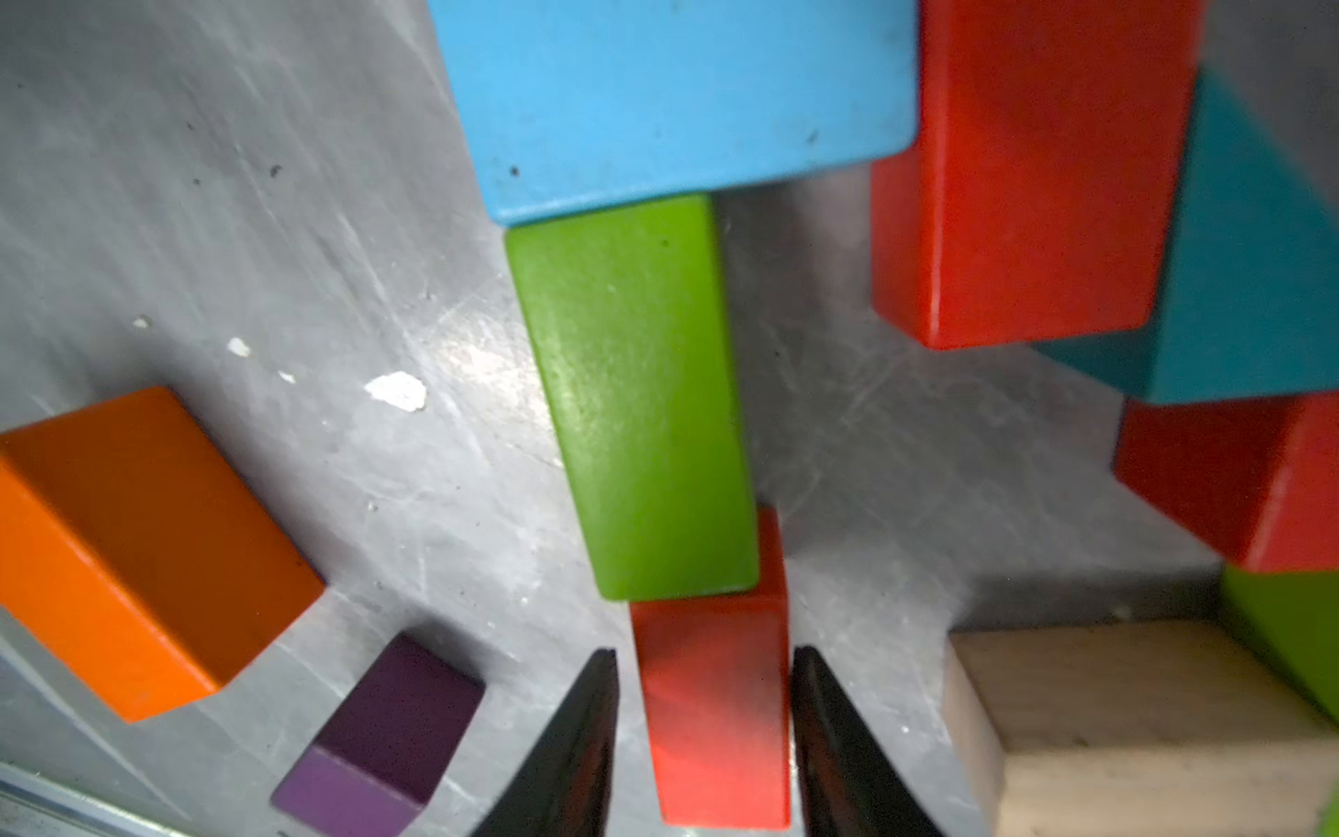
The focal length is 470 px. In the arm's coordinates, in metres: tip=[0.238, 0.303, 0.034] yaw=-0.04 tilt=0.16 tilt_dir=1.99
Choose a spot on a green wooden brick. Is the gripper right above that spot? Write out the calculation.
Green wooden brick: at (621, 291)
Where the gripper would land: (685, 678)
Offset right in the image ≈ -0.010 m
Offset up in the image ≈ 0.072 m
Image right, in the arm's axes = (cos(yaw), sin(yaw)) = (cos(-0.04), sin(-0.04)) = (0.999, -0.040)
Image up, in the arm's axes = (-sin(yaw), cos(yaw)) = (0.040, 0.999)
Move = offset right × image right + offset up × image up = -0.010 × (0.999, -0.040) + 0.072 × (0.040, 0.999) = (-0.007, 0.072) m
New position = tip + move = (0.238, 0.303) + (-0.007, 0.072) = (0.231, 0.375) m
Distance to move = √((-0.007)² + 0.072²) = 0.072 m
Lined up (within 0.02 m)? 0.072 ≥ 0.02, so no
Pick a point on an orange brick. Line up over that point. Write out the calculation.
Orange brick: at (155, 577)
Where the gripper would land: (685, 678)
Offset right in the image ≈ -0.110 m
Offset up in the image ≈ 0.016 m
Image right, in the arm's axes = (cos(yaw), sin(yaw)) = (cos(-0.04), sin(-0.04)) = (0.999, -0.040)
Image up, in the arm's axes = (-sin(yaw), cos(yaw)) = (0.040, 0.999)
Move = offset right × image right + offset up × image up = -0.110 × (0.999, -0.040) + 0.016 × (0.040, 0.999) = (-0.109, 0.020) m
New position = tip + move = (0.238, 0.303) + (-0.109, 0.020) = (0.129, 0.323) m
Distance to move = √((-0.109)² + 0.020²) = 0.111 m
Lined up before the move (within 0.02 m)? 0.111 ≥ 0.02, so no
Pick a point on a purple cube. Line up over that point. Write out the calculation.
Purple cube: at (365, 777)
Where the gripper would land: (685, 678)
Offset right in the image ≈ -0.073 m
Offset up in the image ≈ -0.031 m
Image right, in the arm's axes = (cos(yaw), sin(yaw)) = (cos(-0.04), sin(-0.04)) = (0.999, -0.040)
Image up, in the arm's axes = (-sin(yaw), cos(yaw)) = (0.040, 0.999)
Move = offset right × image right + offset up × image up = -0.073 × (0.999, -0.040) + (-0.031) × (0.040, 0.999) = (-0.074, -0.028) m
New position = tip + move = (0.238, 0.303) + (-0.074, -0.028) = (0.164, 0.275) m
Distance to move = √((-0.074)² + (-0.028)²) = 0.079 m
Lined up before the move (within 0.02 m)? 0.079 ≥ 0.02, so no
